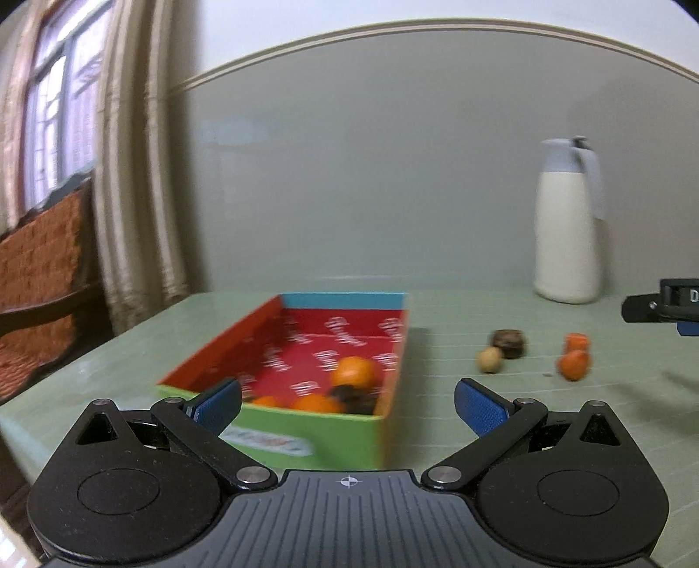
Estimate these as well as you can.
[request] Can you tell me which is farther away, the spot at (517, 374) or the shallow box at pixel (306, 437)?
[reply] That would be the spot at (517, 374).
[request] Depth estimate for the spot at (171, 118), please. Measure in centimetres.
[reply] The camera is 66.3 centimetres from the spot at (171, 118).
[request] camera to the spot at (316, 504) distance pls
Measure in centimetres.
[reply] Its depth is about 5.2 centimetres.
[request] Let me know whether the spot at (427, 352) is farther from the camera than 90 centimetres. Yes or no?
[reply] No.
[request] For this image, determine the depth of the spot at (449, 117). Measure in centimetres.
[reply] It's about 52.5 centimetres away.
